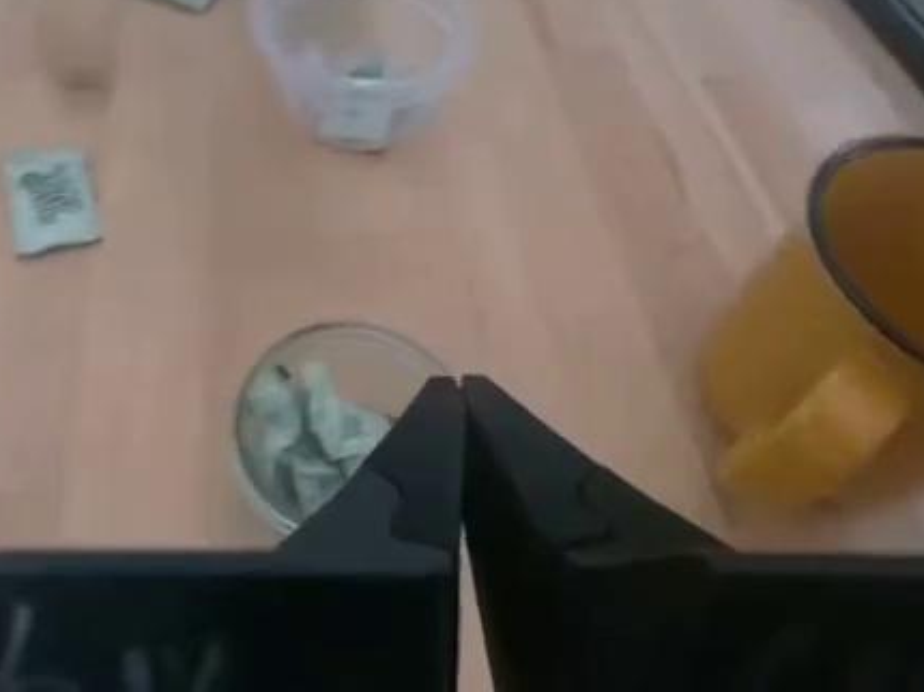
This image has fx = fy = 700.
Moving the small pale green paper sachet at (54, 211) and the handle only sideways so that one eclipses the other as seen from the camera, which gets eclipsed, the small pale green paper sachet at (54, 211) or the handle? The small pale green paper sachet.
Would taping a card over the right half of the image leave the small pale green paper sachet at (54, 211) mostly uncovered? Yes.
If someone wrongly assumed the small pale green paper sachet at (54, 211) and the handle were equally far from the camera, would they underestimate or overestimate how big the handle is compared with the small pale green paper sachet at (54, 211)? Overestimate.
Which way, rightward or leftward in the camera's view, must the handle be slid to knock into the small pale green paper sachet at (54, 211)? Leftward.
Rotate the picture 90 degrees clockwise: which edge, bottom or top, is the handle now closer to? Bottom.
